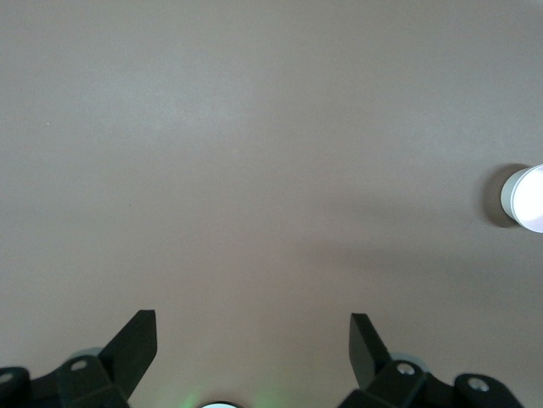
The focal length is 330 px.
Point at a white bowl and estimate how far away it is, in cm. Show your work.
Position in the image: (523, 189)
Opposite edges: (521, 170), (521, 224)
Span in pixels = 224 - 170 = 54 px
Physical span ~ 9.7 cm
Distance from the camera = focal length * physical span / span in pixels = 330 * 9.7 / 54 = 59.3 cm
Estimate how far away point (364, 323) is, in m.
0.137
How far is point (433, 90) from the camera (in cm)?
57.8
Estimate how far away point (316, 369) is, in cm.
67.0
